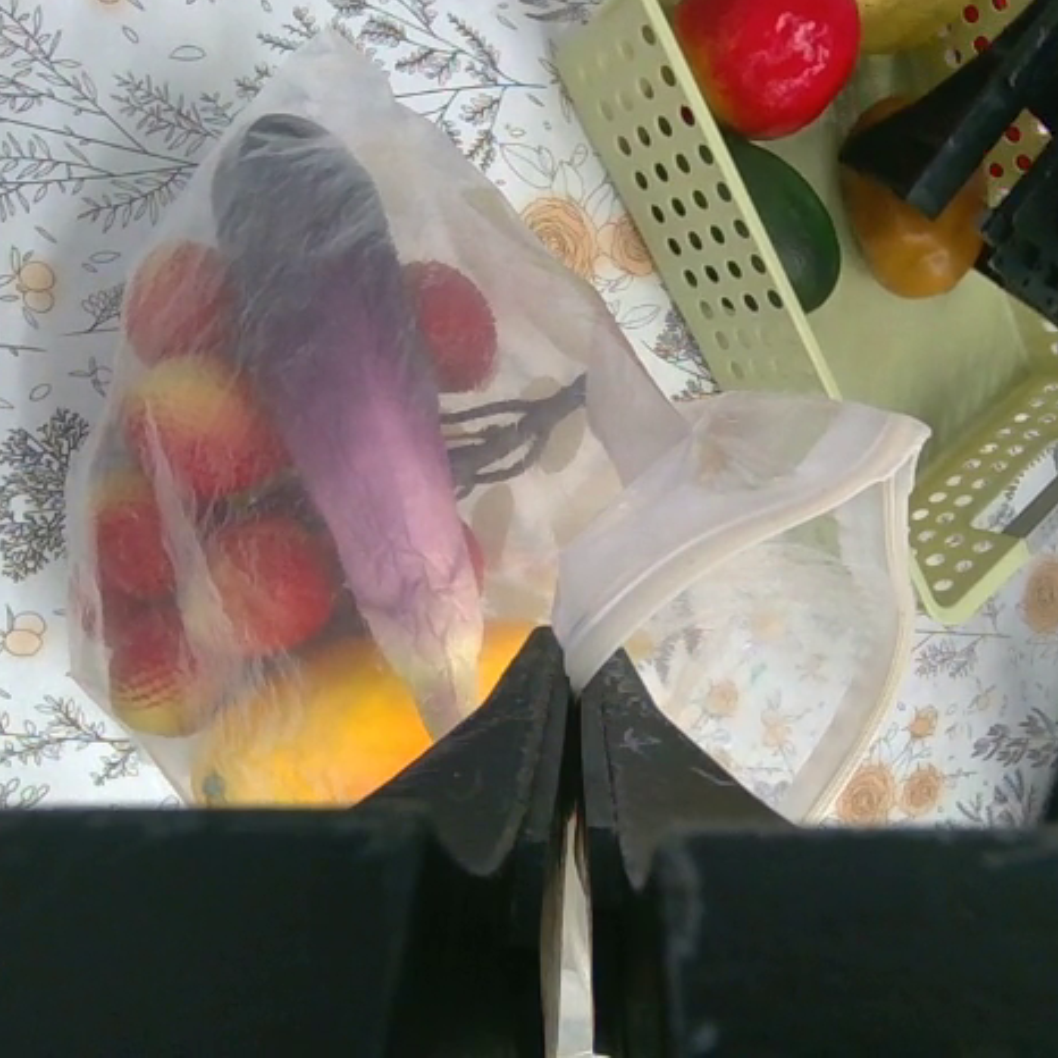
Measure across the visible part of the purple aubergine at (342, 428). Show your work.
Real span ≈ 3.9 cm
Opposite edges: (288, 445), (437, 399)
Apparent span = sqrt((437 - 288)^2 + (445 - 399)^2) = 156 px
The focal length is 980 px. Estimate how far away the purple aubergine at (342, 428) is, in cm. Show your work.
Distance from the camera = focal length * real span / apparent span = 980 * 3.9 / 156 = 24.5 cm
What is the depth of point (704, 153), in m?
0.349
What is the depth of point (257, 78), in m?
0.344
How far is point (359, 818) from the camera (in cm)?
3.4
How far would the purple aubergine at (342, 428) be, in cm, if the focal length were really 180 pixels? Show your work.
Distance from the camera = focal length * real span / apparent span = 180 * 3.9 / 156 = 4.5 cm
